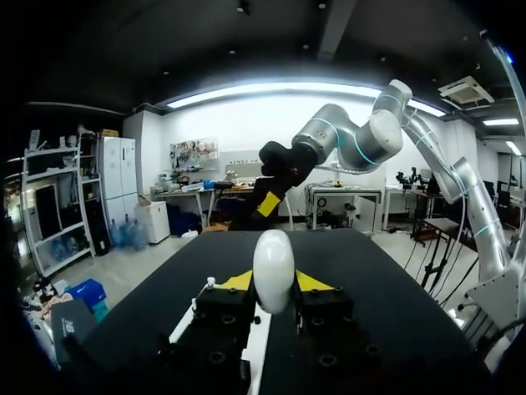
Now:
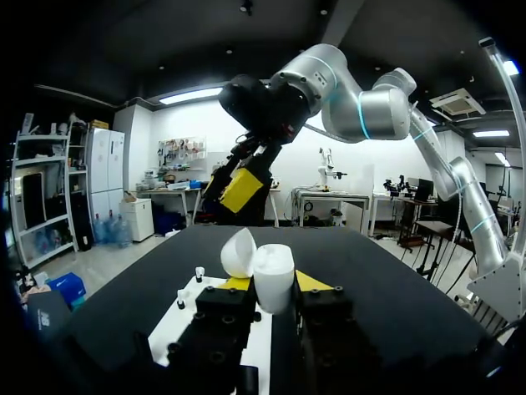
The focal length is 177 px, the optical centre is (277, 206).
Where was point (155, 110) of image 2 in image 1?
[164, 114]
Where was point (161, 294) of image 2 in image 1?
[178, 300]
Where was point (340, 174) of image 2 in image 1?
hidden
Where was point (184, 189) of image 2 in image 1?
[198, 190]
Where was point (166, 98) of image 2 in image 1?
[174, 102]
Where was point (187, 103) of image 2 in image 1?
[195, 106]
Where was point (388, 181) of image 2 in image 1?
[400, 174]
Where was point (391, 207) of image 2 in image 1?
[404, 200]
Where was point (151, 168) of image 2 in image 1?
[164, 170]
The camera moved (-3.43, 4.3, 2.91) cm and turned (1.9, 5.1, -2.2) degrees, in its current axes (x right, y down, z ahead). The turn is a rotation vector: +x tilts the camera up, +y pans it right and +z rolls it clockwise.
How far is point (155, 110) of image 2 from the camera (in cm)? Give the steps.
Match in image 1: (164, 114)
Lens distortion: too large to triangulate
Estimated depth: about 280.5 cm
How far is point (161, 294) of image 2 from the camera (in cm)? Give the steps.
Match in image 1: (178, 300)
Lens distortion: too large to triangulate
Estimated depth: about 23.8 cm
